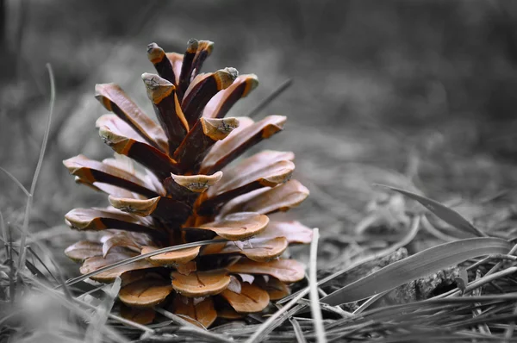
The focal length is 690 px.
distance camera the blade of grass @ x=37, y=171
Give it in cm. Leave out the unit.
18.0
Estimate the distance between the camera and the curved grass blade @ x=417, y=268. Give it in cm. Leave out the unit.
17.9
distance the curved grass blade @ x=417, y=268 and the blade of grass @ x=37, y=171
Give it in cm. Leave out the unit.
10.1
